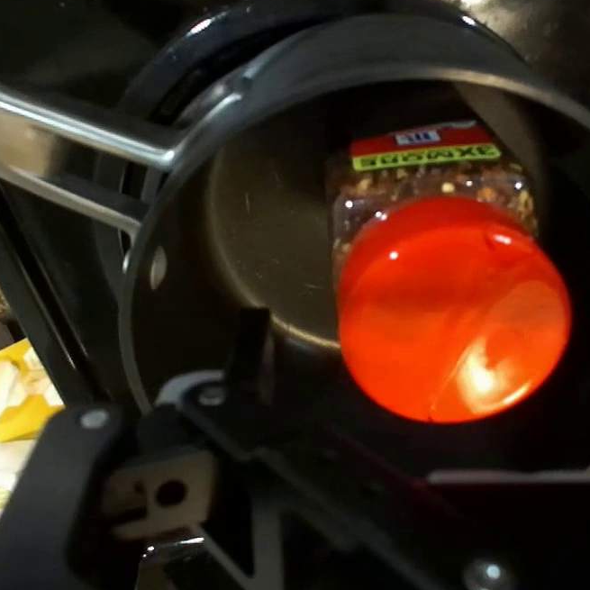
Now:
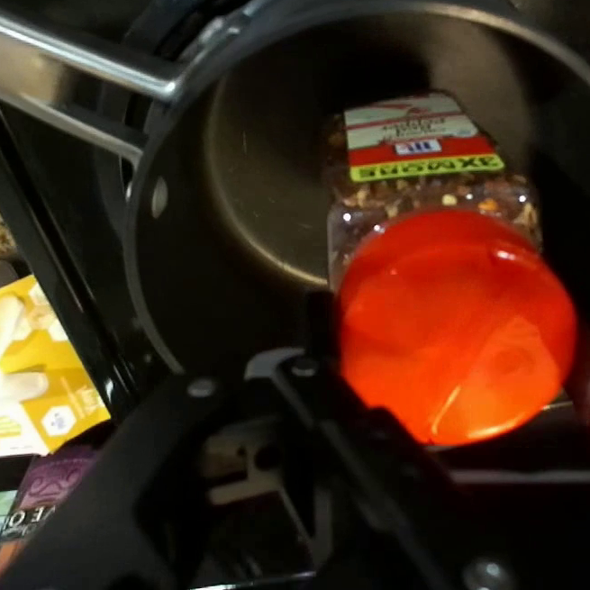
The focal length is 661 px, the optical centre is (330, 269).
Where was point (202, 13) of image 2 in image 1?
[203, 71]
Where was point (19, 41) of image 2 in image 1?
[8, 113]
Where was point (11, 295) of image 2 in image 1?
[5, 359]
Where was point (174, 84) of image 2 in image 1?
[172, 152]
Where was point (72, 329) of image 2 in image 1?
[68, 395]
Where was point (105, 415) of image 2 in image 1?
hidden
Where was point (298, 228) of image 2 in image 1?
[304, 288]
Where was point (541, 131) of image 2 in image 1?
[556, 188]
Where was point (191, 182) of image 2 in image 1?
[192, 245]
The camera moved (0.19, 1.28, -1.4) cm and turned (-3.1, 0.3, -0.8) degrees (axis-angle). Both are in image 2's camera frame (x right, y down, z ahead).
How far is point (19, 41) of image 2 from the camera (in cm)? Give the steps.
In image 1: (8, 113)
Lens distortion: small
With the camera's turn undone = (8, 113) rotated by (3.1, -0.3, 0.8) degrees = (1, 70)
Parallax in y = 70 - 41 = 29 px
Pixels from centre = 70 - 269 = -199 px
Depth = (focal length * move down - pixels from centre * move ahead) / parallax = (661 * 1.28 - (-199) * (-1.4)) / 29 = (846.08 - 278.6) / 29 = 567.48 / 29 = 19.6 cm
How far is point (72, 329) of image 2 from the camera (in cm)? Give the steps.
In image 1: (68, 395)
Lens distortion: small
With the camera's turn undone = (68, 395) rotated by (3.1, -0.3, 0.8) degrees = (65, 355)
Parallax in y = 355 - 329 = 26 px
Pixels from centre = 355 - 269 = 86 px
Depth = (focal length * move down - pixels from centre * move ahead) / parallax = (661 * 1.28 - 86 * (-1.4)) / 26 = (846.08 - (-120.4)) / 26 = 966.48 / 26 = 37.2 cm
